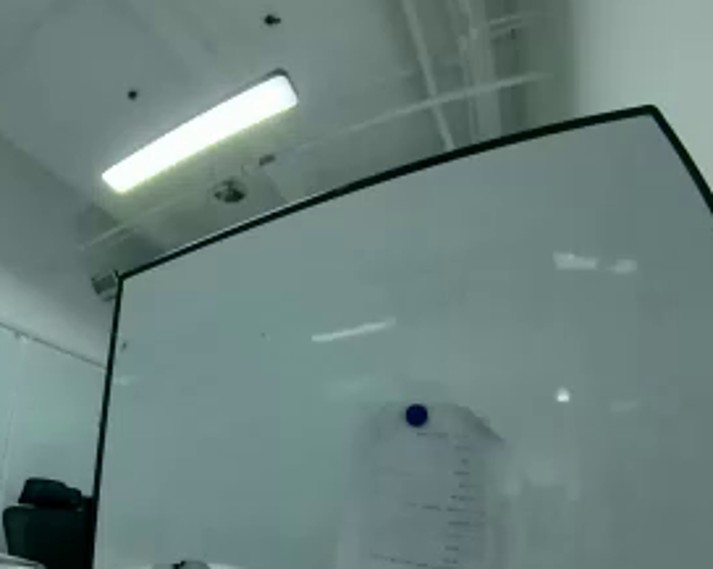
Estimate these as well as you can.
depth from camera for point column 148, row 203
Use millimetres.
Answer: around 3330 mm
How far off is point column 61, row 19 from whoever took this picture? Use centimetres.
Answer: around 180 cm
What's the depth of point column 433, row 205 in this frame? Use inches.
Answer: around 29 in
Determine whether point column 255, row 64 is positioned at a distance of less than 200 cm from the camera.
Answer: no
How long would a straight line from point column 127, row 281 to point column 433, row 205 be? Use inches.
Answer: around 29 in
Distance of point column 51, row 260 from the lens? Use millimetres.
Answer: around 2701 mm
